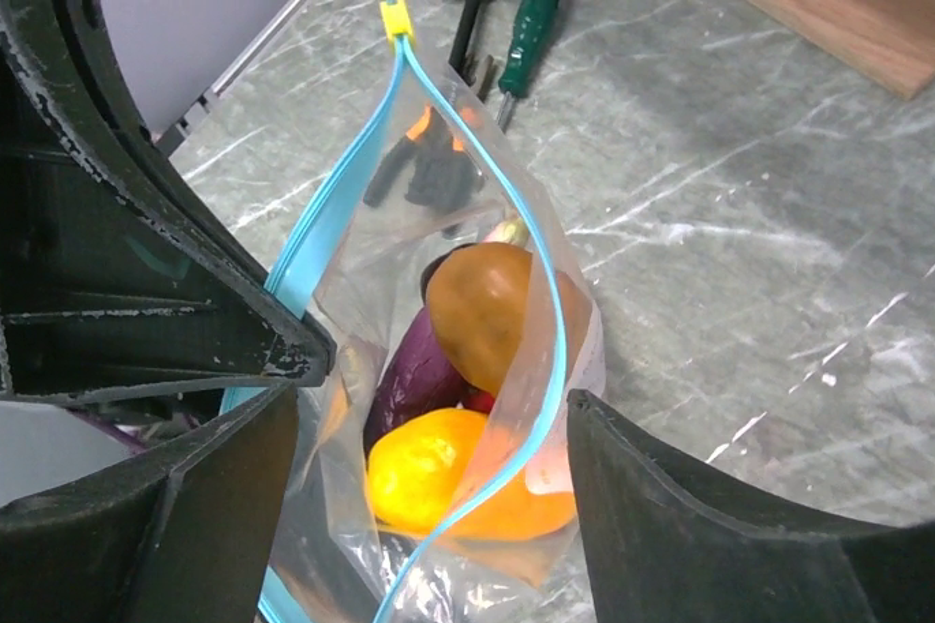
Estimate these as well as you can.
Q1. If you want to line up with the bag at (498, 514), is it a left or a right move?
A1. right

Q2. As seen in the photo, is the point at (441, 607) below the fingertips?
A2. yes

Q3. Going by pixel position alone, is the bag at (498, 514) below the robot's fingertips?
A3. yes

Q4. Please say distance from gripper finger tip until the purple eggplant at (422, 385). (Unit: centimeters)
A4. 15.1

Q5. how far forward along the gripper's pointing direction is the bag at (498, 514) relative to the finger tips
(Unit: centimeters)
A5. 1.8

